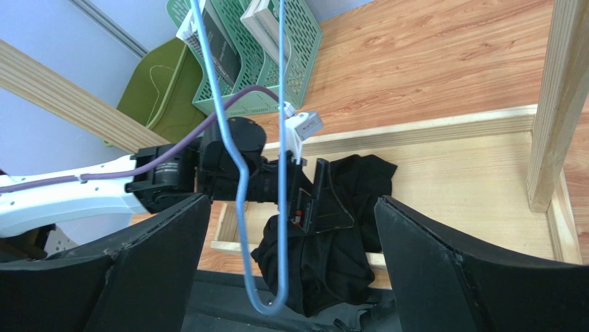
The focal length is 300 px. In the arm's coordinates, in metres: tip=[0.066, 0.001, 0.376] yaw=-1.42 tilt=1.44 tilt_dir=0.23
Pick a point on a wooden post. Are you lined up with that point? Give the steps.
Wooden post: at (29, 80)
Going straight down, the gripper lands at: (419, 291)
Offset right in the image ~ -0.331 m
Offset up in the image ~ 0.207 m
Image right, in the arm's axes = (cos(yaw), sin(yaw)) = (cos(-1.42), sin(-1.42)) = (0.150, -0.989)
Image up, in the arm's axes = (-sin(yaw), cos(yaw)) = (0.989, 0.150)
Move = offset right * image right + offset up * image up = -0.331 * (0.150, -0.989) + 0.207 * (0.989, 0.150) = (0.155, 0.358) m
Target = tip + move = (0.066, 0.001) + (0.155, 0.358) = (0.221, 0.359) m
Length of the move = sqrt(0.155**2 + 0.358**2) = 0.390 m
Lined up (within 0.02 m)? 0.390 >= 0.02, so no
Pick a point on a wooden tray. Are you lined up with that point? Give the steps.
Wooden tray: at (461, 155)
Going straight down, the gripper lands at: (419, 291)
Offset right in the image ~ 0.106 m
Offset up in the image ~ 0.196 m
Image right, in the arm's axes = (cos(yaw), sin(yaw)) = (cos(-1.42), sin(-1.42)) = (0.150, -0.989)
Image up, in the arm's axes = (-sin(yaw), cos(yaw)) = (0.989, 0.150)
Move = offset right * image right + offset up * image up = 0.106 * (0.150, -0.989) + 0.196 * (0.989, 0.150) = (0.210, -0.075) m
Target = tip + move = (0.066, 0.001) + (0.210, -0.075) = (0.276, -0.074) m
Length of the move = sqrt(0.210**2 + (-0.075)**2) = 0.223 m
Lined up (within 0.02 m)? 0.223 >= 0.02, so no
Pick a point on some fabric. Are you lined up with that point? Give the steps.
Fabric: at (330, 273)
Going straight down, the gripper lands at: (419, 291)
Offset right in the image ~ -0.109 m
Offset up in the image ~ 0.025 m
Image right, in the arm's axes = (cos(yaw), sin(yaw)) = (cos(-1.42), sin(-1.42)) = (0.150, -0.989)
Image up, in the arm's axes = (-sin(yaw), cos(yaw)) = (0.989, 0.150)
Move = offset right * image right + offset up * image up = -0.109 * (0.150, -0.989) + 0.025 * (0.989, 0.150) = (0.008, 0.112) m
Target = tip + move = (0.066, 0.001) + (0.008, 0.112) = (0.074, 0.113) m
Length of the move = sqrt(0.008**2 + 0.112**2) = 0.112 m
Lined up (within 0.02 m)? 0.112 >= 0.02, so no
